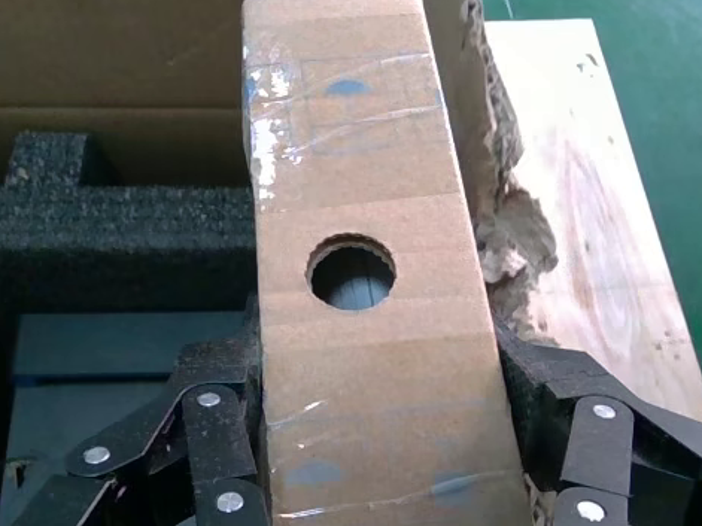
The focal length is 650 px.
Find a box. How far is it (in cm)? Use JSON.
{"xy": [400, 502], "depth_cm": 12.5}
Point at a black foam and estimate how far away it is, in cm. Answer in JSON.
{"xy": [57, 242], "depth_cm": 34.1}
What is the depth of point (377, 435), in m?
0.129
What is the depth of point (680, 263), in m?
1.178
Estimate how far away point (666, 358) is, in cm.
104.3
